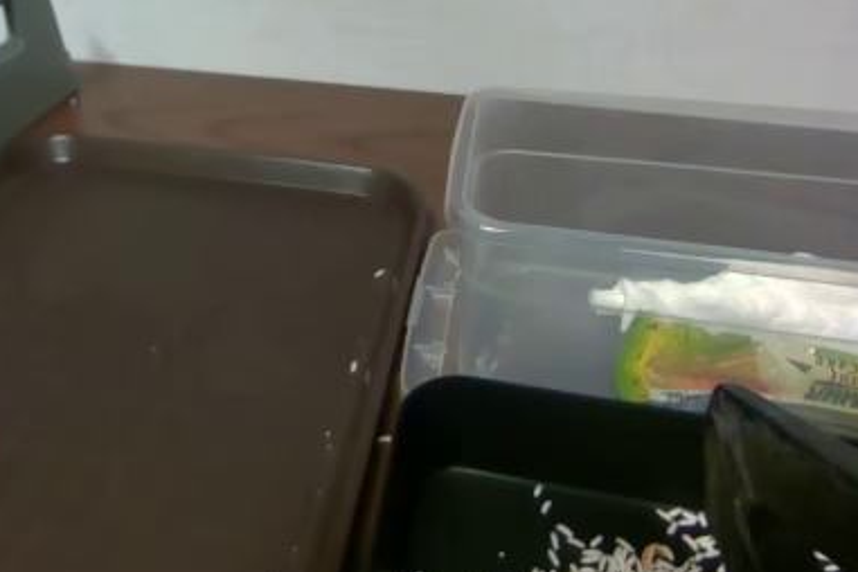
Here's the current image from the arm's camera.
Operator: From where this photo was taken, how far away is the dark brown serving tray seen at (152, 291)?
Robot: 38.9 cm from the camera.
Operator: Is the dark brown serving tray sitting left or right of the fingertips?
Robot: Confirmed: left.
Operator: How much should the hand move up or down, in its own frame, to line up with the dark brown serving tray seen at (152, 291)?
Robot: Shift 14.5 cm down.
